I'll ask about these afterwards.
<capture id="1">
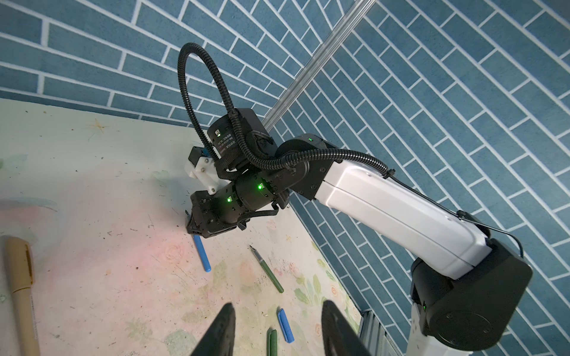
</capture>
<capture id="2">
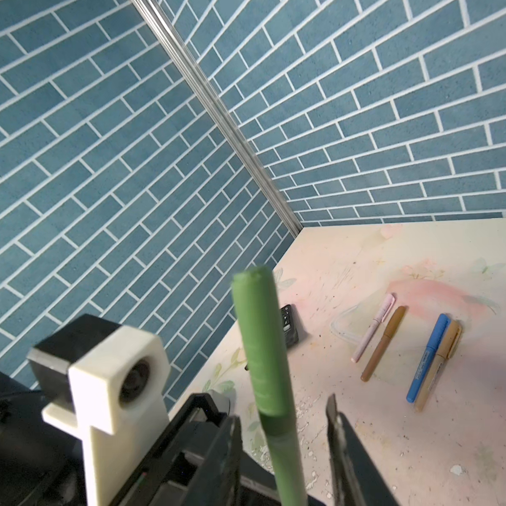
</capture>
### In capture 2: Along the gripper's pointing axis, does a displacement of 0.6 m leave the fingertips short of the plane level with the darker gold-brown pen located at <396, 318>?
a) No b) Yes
a) No

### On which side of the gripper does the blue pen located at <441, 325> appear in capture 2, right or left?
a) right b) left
a) right

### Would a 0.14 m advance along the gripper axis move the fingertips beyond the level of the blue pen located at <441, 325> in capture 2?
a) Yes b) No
b) No

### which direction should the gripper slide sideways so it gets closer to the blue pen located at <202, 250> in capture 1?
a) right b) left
b) left

